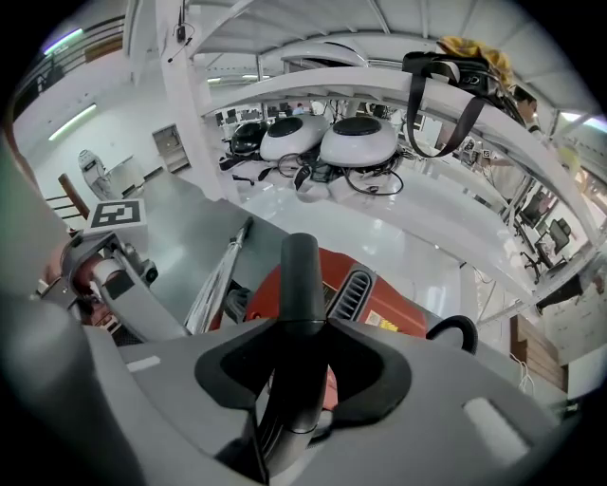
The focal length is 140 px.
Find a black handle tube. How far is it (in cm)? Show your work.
Pixel: (301, 276)
Edge pixels: (302, 320), (304, 233)
Size in pixels = √((304 − 302)² + (320 − 233)²) = 87 px
Physical size ≈ 6.7 cm
Distance = focal length × physical size ÷ size in pixels = 140 × 6.7 ÷ 87 = 10.8 cm
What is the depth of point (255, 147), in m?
0.777
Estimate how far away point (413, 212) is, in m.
0.415
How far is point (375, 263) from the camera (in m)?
0.810
